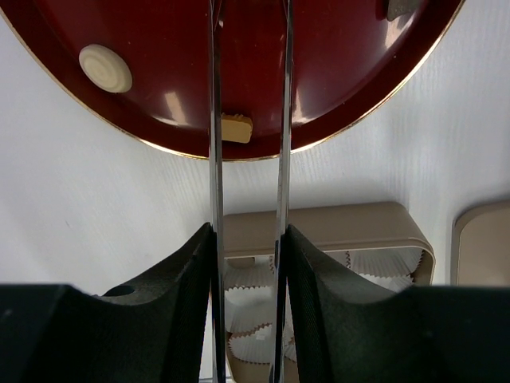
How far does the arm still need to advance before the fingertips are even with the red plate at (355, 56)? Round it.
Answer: Around 13cm
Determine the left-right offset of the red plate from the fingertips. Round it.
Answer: Right: 7cm
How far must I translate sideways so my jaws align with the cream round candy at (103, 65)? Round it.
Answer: Left: 10cm
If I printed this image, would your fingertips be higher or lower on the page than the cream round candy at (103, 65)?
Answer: Lower
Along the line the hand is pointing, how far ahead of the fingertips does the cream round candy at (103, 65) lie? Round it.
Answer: Around 13cm
